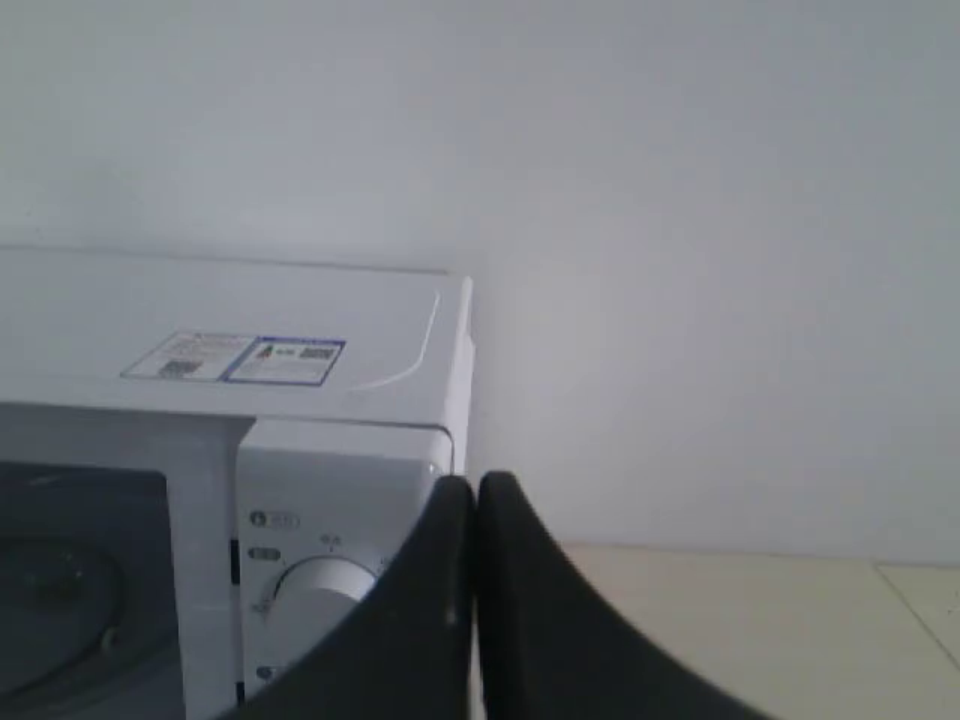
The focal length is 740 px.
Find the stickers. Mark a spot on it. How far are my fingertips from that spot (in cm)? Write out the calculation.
Where the fingertips would meet: at (474, 525), depth ≈ 12.0 cm
Stickers: at (248, 362), depth ≈ 36.1 cm
Forward = object depth - fingertip depth = 36.1 - 12.0 = 24.1 cm
Right of the fingertips ≈ -11.1 cm
Down from the fingertips ≈ -1.6 cm
Distance = √(forward² + right² + down²) = √(24.1² + (-11.1)² + (-1.6)²) = 26.6 cm
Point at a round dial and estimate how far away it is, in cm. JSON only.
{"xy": [324, 584], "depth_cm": 28.1}
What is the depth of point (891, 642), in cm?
56.7
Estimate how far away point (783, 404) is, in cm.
60.6
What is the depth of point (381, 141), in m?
0.544
